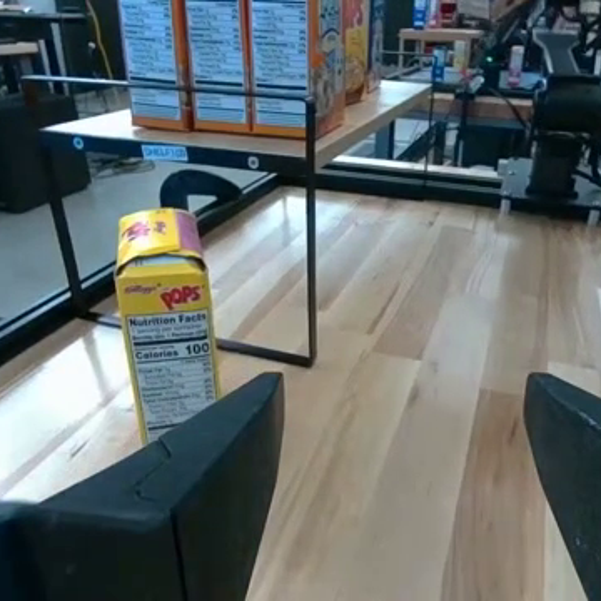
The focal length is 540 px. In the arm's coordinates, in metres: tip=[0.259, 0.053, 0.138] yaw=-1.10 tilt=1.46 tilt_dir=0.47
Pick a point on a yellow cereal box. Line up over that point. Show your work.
Yellow cereal box: at (161, 281)
Where the gripper would land: below the picture
Offset right in the picture ≈ -0.099 m
Offset up in the picture ≈ 0.129 m
Picture right, in the arm's axes = (cos(yaw), sin(yaw)) = (cos(-1.10), sin(-1.10)) = (0.454, -0.891)
Picture up, in the arm's axes = (-sin(yaw), cos(yaw)) = (0.891, 0.454)
Move = offset right × picture right + offset up × picture up = -0.099 × (0.454, -0.891) + 0.129 × (0.891, 0.454) = (0.070, 0.147) m
Target = tip + move = (0.259, 0.053) + (0.070, 0.147) = (0.329, 0.200) m
Distance to move = √(0.070² + 0.147²) = 0.163 m
Lined up already (within 0.02 m)? 0.163 ≥ 0.02, so no
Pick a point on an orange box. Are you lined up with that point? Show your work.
Orange box: at (297, 40)
Where the gripper would land: below the picture
Offset right in the picture ≈ -0.050 m
Offset up in the picture ≈ 0.269 m
Picture right, in the arm's axes = (cos(yaw), sin(yaw)) = (cos(-1.10), sin(-1.10)) = (0.454, -0.891)
Picture up, in the arm's axes = (-sin(yaw), cos(yaw)) = (0.891, 0.454)
Move = offset right × picture right + offset up × picture up = -0.050 × (0.454, -0.891) + 0.269 × (0.891, 0.454) = (0.217, 0.167) m
Target = tip + move = (0.259, 0.053) + (0.217, 0.167) = (0.476, 0.220) m
Distance to move = √(0.217² + 0.167²) = 0.274 m
Lined up (within 0.02 m)? 0.274 ≥ 0.02, so no
